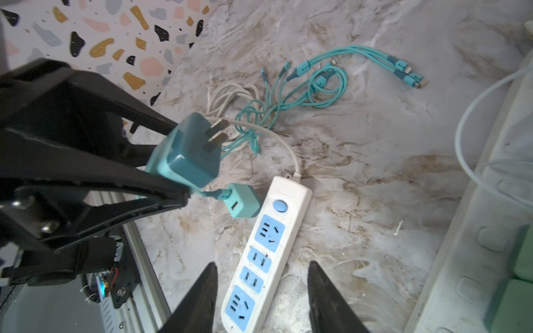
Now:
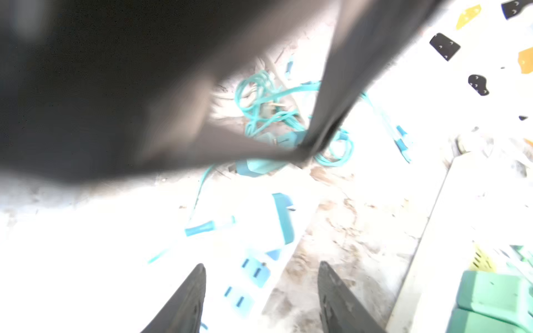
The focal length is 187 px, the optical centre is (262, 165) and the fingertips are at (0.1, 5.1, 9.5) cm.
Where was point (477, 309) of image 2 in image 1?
[519, 274]
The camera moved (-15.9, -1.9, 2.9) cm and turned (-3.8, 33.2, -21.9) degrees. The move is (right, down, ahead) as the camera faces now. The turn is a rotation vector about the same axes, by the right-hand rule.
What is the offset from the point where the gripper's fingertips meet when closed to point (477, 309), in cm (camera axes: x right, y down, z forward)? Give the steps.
Match in image 1: (519, 274)
Lens distortion: small
Without the rotation = (519, 274) rotated by (3.8, -33.2, 21.9) degrees = (300, 265)
Shift in x = 300 - 477 = -177 px
Pixels from centre = 300 - 262 = 38 px
Depth = (focal length * move right - pixels from centre * move ahead) / shift = (187 * (-15.9) - 38 * 2.9) / (-177) = (-2973.3 - 110.2) / (-177) = -3083.5 / (-177) = 17.4 cm
Right of the camera: about 20.1 cm
Down from the camera: about 12.6 cm
From the fingertips = (right, down, depth) - fingertips = (20.1, 12.6, 17.4) - (0.1, 5.1, 9.5) = (20.0, 7.5, 7.9) cm
Between the fingers? no
